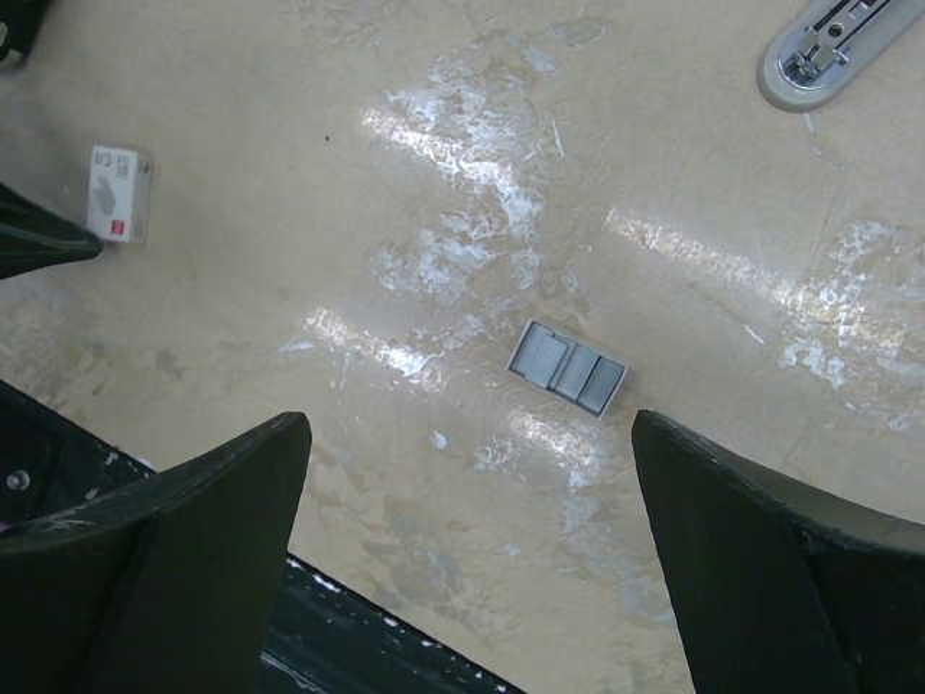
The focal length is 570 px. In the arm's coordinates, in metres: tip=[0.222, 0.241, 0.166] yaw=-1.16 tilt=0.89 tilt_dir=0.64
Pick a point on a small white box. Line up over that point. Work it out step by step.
Small white box: at (120, 172)
Going straight down, the gripper lands at: (547, 387)
Gap right in the picture ≈ -0.260 m
Gap up in the picture ≈ 0.127 m
Picture right, in the arm's axes = (cos(yaw), sin(yaw)) = (cos(-1.16), sin(-1.16)) = (0.399, -0.917)
Picture up, in the arm's axes = (-sin(yaw), cos(yaw)) = (0.917, 0.399)
Move = gap right × picture right + gap up × picture up = -0.260 × (0.399, -0.917) + 0.127 × (0.917, 0.399) = (0.013, 0.289) m
Target = tip + move = (0.222, 0.241) + (0.013, 0.289) = (0.235, 0.530) m
Length of the move = √(0.013² + 0.289²) = 0.289 m
Lined up already (within 0.02 m)? 0.289 ≥ 0.02, so no
